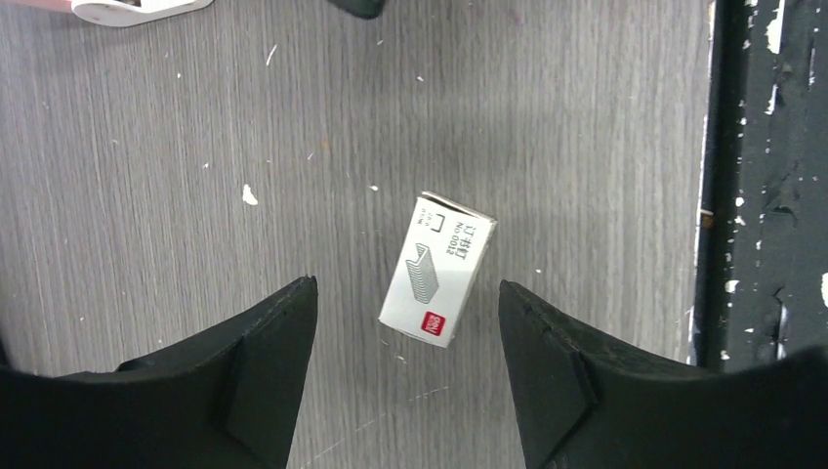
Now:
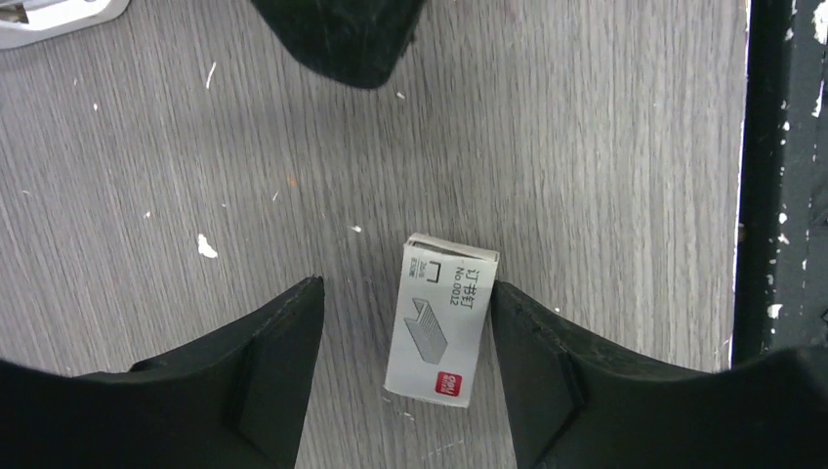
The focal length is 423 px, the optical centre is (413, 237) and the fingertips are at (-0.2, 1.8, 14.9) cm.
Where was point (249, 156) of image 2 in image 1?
[293, 122]
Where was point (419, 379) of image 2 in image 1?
[408, 316]
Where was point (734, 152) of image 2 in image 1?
[698, 142]
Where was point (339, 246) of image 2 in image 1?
[358, 202]
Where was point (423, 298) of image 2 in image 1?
[425, 244]
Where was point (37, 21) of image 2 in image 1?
[147, 6]
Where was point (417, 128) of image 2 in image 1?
[431, 106]
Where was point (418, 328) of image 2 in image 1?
[416, 270]
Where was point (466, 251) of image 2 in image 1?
[466, 210]
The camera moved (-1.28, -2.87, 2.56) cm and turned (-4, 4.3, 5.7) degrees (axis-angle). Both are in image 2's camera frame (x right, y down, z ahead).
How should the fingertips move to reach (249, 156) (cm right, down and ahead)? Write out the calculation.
In image 1: (293, 122)
Lens distortion: small
Corrected for the turn = (293, 122) rotated by (4, -4.3, -5.7) degrees = (242, 101)
Parallax in y = 101 - 156 = -55 px
Pixels from centre = 101 - 237 = -136 px
Depth = (focal length * move down - pixels from centre * move ahead) / parallax = (423 * (-2.87) - (-136) * 2.56) / (-55) = (-1214.01 - (-348.16)) / (-55) = -865.85 / (-55) = 15.7 cm
Right of the camera = (x - centre x) * depth / focal length = (249 - 413) * 15.7 / 423 = -6.1 cm
Down from the camera = (y - centre y) * depth / focal length = (156 - 237) * 15.7 / 423 = -3.0 cm
From the fingertips = (right, down, depth) - fingertips = (-6.1, -3.0, 15.7) - (-0.2, 1.8, 14.9) = (-5.9, -4.8, 0.8) cm
Between the fingers? no
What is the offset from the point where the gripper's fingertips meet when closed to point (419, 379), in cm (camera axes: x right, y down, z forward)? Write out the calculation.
In image 1: (408, 316)
Lens distortion: small
Corrected for the turn = (408, 316) rotated by (4, -4.3, -5.7) degrees = (383, 288)
Parallax in y = 288 - 379 = -91 px
Pixels from centre = 288 - 237 = 51 px
Depth = (focal length * move down - pixels from centre * move ahead) / parallax = (423 * (-2.87) - 51 * 2.56) / (-91) = (-1214.01 - 130.56) / (-91) = -1344.57 / (-91) = 14.8 cm
Right of the camera = (x - centre x) * depth / focal length = (419 - 413) * 14.8 / 423 = 0.2 cm
Down from the camera = (y - centre y) * depth / focal length = (379 - 237) * 14.8 / 423 = 5.0 cm
From the fingertips = (right, down, depth) - fingertips = (0.2, 5.0, 14.8) - (-0.2, 1.8, 14.9) = (0.4, 3.2, -0.1) cm
Between the fingers? no
